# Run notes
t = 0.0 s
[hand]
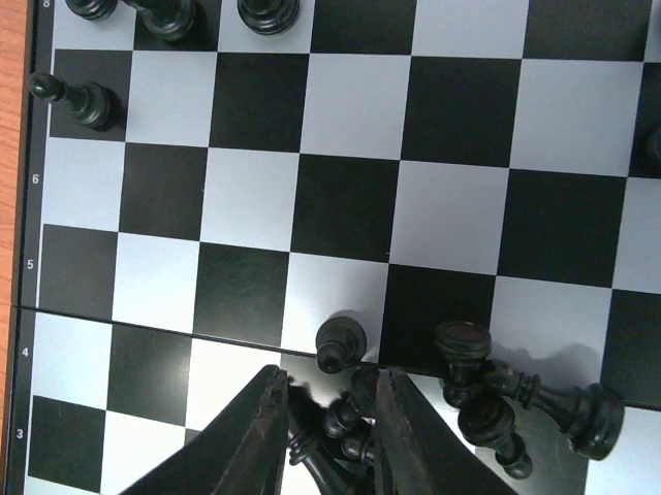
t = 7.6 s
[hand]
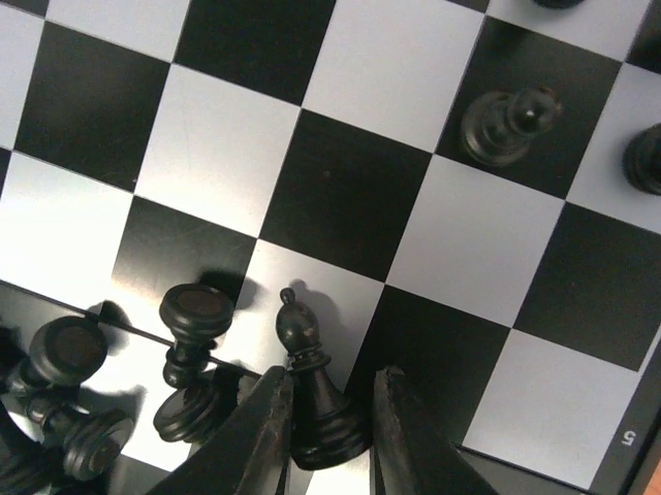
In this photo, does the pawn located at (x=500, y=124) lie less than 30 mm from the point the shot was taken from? No
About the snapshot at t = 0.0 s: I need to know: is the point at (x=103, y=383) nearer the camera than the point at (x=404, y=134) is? No
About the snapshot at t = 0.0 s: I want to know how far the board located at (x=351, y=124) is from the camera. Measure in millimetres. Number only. 125
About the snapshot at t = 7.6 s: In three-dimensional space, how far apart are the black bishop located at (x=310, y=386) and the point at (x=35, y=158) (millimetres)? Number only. 85
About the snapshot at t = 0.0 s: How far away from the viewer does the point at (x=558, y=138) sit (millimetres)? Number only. 114
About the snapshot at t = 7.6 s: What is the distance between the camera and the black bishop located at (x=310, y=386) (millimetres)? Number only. 88
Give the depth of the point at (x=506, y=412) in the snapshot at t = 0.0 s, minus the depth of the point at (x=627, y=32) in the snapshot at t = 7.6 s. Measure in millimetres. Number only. 23
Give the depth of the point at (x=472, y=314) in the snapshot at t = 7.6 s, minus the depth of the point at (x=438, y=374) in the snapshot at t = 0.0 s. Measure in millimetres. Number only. -28
